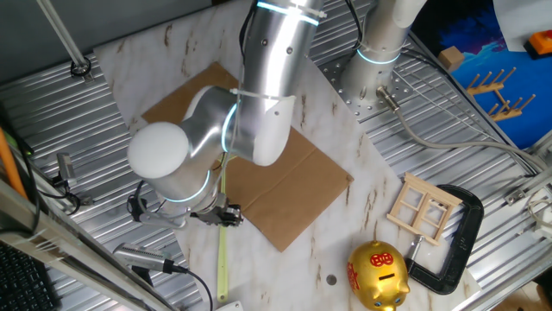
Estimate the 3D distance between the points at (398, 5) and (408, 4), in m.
0.023
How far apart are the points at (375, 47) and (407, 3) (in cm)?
16.3
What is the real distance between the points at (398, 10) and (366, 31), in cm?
12.8
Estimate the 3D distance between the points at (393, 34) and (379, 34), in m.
0.035
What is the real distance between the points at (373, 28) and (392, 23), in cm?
5.2
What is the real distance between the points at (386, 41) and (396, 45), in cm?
3.7
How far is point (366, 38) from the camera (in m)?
1.034
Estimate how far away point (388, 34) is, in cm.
98.5
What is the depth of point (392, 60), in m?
1.083
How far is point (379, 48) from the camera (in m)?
1.032
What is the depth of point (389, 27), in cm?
96.6
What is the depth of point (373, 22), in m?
0.985
